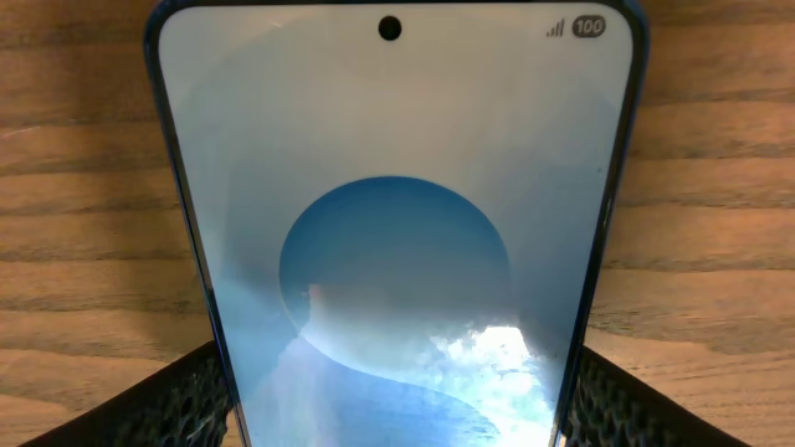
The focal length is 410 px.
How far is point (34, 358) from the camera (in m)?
0.096
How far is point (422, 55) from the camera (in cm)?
6.1
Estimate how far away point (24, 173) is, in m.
0.077
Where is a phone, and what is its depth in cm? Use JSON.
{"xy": [395, 132], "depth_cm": 6.5}
